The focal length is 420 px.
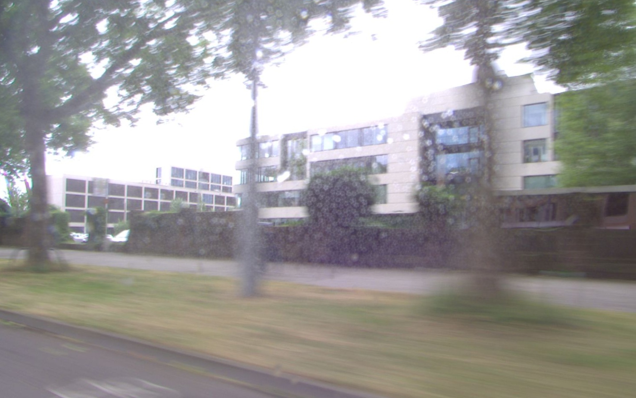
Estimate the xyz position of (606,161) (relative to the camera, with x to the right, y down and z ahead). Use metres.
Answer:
(14.77, -1.86, 20.98)

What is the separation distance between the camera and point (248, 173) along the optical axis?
29.9 ft

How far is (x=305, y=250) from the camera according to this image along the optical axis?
1872cm

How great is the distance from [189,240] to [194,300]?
1550 centimetres

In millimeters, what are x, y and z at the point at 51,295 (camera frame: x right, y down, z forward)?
(-5542, 1924, 9053)

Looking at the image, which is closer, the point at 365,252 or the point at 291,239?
the point at 365,252

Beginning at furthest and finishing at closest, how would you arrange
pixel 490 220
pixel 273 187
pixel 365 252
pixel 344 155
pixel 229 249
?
pixel 273 187 → pixel 344 155 → pixel 229 249 → pixel 365 252 → pixel 490 220

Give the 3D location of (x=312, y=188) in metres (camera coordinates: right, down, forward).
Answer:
(-0.21, -0.43, 18.59)

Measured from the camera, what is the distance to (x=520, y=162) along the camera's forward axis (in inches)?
1780

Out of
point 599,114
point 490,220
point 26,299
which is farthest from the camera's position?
point 599,114

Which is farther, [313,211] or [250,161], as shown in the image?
[313,211]

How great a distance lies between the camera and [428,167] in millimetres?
54803

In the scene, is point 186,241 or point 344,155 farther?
point 344,155

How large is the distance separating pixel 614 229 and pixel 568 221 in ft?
5.86

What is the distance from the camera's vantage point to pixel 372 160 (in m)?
56.3

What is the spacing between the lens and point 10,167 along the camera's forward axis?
1440 inches

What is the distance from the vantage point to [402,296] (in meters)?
9.29

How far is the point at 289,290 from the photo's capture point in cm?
1033

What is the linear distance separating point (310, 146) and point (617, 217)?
1993 inches

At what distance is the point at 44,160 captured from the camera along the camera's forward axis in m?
14.2

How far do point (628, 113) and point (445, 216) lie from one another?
12.4 m

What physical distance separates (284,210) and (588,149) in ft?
155

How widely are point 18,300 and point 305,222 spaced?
12.2 m
